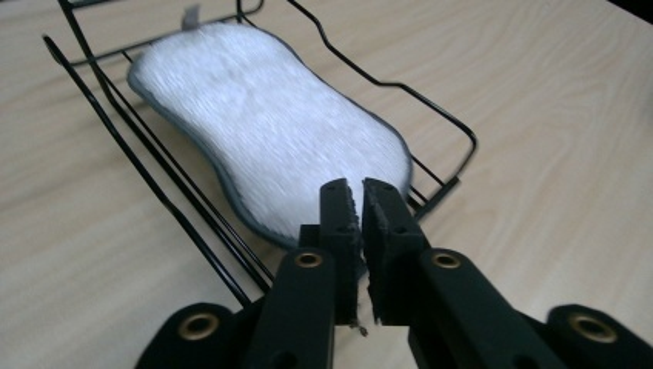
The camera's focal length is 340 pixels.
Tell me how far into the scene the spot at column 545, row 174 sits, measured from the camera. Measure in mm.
Around 256 mm.

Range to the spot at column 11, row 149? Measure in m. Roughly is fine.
I'd estimate 0.19 m.

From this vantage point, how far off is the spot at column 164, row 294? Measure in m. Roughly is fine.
Estimated at 0.16 m.

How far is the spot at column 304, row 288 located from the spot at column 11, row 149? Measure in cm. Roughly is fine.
Best guess: 22 cm.

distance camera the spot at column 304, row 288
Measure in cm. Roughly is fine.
It's about 6 cm away.

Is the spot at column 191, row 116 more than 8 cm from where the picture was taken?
yep

